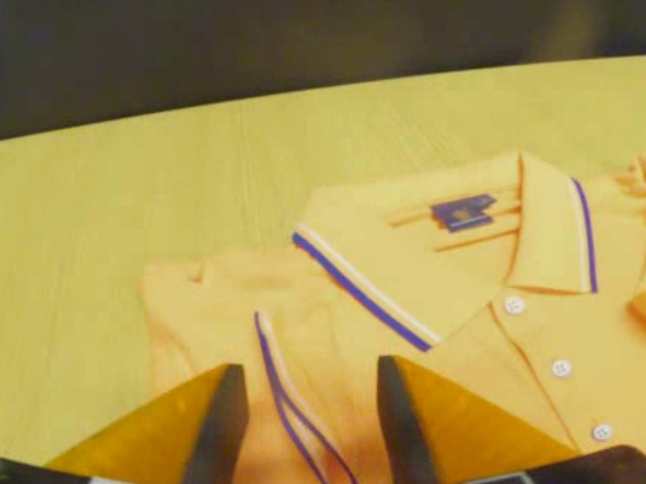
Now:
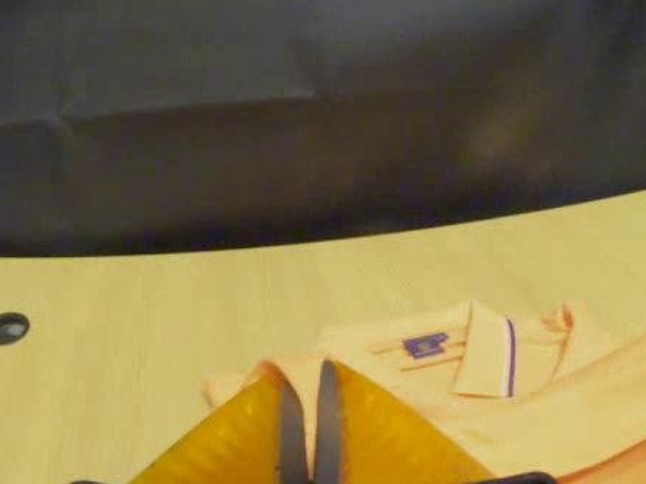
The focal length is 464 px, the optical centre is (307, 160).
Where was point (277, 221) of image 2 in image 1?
[260, 74]
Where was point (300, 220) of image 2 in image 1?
[289, 71]
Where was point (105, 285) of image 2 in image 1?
[44, 166]
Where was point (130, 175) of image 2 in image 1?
[74, 29]
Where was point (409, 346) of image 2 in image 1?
[441, 214]
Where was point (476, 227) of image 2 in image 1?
[512, 78]
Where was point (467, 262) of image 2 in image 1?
[508, 114]
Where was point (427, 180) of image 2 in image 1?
[446, 20]
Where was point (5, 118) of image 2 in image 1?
out of view
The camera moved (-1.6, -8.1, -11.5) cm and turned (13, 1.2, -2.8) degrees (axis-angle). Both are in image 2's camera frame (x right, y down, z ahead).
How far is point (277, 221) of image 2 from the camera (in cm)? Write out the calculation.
Same point in image 1: (260, 74)
Lens distortion: too large to triangulate
Depth ≈ 56.6 cm
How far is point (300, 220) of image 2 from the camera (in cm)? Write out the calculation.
Same point in image 1: (289, 71)
Lens distortion: too large to triangulate
Depth ≈ 57.0 cm
